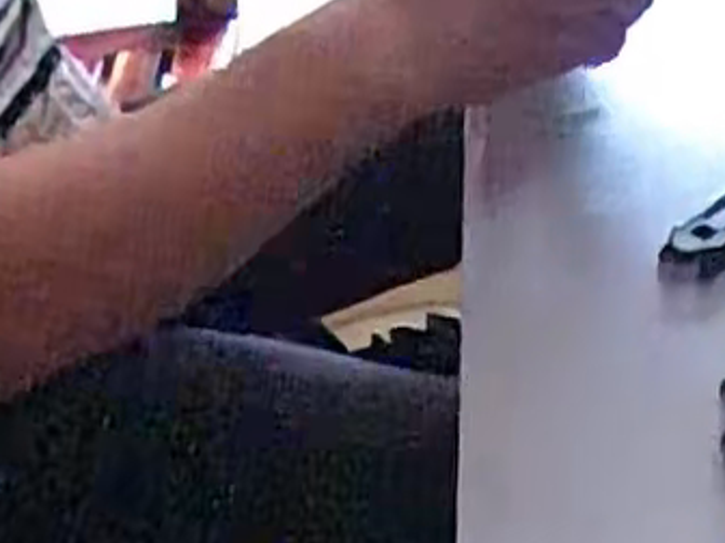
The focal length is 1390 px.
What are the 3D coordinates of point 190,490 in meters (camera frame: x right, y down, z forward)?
(-0.072, 0.093, 0.597)

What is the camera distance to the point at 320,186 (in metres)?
0.67

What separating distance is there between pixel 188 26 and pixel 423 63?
0.78m

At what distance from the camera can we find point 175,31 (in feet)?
4.29

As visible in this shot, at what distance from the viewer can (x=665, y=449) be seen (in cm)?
44.3

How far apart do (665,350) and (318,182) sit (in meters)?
0.24

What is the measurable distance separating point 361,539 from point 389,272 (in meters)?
0.23

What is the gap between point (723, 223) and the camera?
1.678ft

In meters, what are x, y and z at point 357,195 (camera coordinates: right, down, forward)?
(-0.002, -0.038, 0.690)

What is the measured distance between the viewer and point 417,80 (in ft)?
1.93

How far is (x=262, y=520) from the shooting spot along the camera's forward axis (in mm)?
604

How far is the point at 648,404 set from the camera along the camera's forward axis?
466 mm

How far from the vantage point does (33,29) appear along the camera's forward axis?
71.8cm

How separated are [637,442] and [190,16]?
94.4 centimetres

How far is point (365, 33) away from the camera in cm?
56.2

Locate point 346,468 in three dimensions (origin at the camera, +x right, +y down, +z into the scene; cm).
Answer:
(-0.7, 8.2, 58.1)

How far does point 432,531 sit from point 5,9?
12.29 inches
